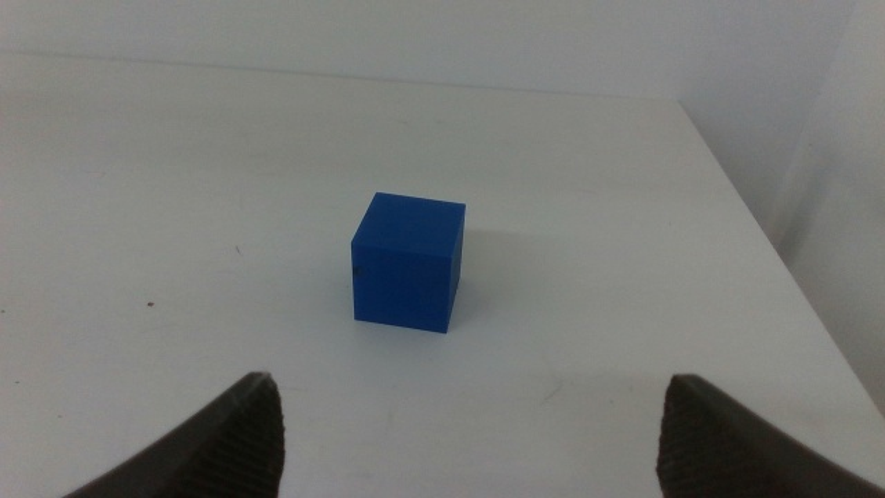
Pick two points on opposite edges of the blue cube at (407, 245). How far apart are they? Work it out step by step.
Physical span ≈ 6.8 cm
Edges: (396, 325), (414, 198)
Span in the image = √((414 - 396)² + (325 - 198)²) = 128 px
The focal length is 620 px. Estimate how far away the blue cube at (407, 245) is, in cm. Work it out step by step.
Distance from the camera = focal length × physical span / span in the image = 620 × 6.8 / 128 = 32.9 cm
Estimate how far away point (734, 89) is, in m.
0.601
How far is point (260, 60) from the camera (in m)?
0.618
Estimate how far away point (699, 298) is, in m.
0.358
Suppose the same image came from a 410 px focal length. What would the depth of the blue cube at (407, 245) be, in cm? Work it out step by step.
Distance from the camera = focal length × physical span / span in the image = 410 × 6.8 / 128 = 21.8 cm
